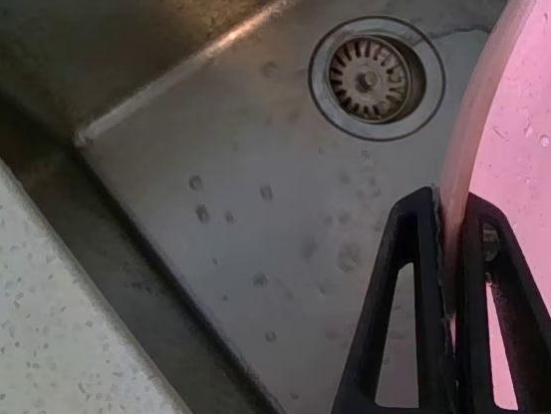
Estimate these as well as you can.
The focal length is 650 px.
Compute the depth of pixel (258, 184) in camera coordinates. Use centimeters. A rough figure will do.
55 centimeters
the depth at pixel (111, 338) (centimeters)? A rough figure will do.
29 centimeters
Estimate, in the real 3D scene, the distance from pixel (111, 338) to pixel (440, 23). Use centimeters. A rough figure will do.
43 centimeters
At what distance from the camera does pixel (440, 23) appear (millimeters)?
582 millimeters
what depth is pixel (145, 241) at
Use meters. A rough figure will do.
0.53 meters
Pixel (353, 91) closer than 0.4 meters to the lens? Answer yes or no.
no
